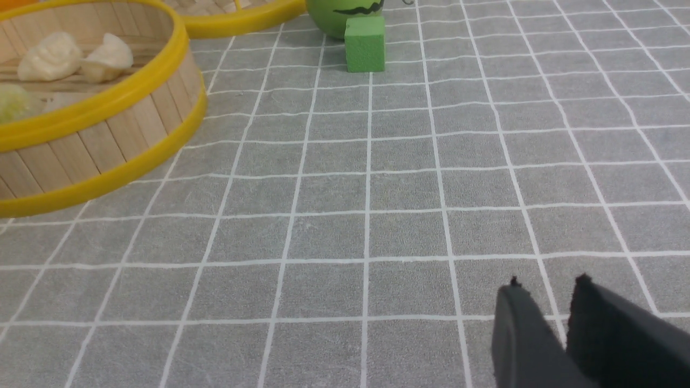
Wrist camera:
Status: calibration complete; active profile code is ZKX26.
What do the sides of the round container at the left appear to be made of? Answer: Wood or bamboo
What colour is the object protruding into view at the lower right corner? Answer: The object at the lower right corner is dark grey or black.
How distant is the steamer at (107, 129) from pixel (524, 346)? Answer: roughly 31.8 centimeters
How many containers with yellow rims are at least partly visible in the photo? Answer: There are two containers with yellow rims at least partly visible.
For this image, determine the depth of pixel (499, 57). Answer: roughly 43.9 centimeters
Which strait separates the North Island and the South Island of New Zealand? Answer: Cook Strait
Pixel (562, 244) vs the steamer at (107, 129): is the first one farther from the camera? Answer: no
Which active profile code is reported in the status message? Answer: The reported active profile code is ZKX26.
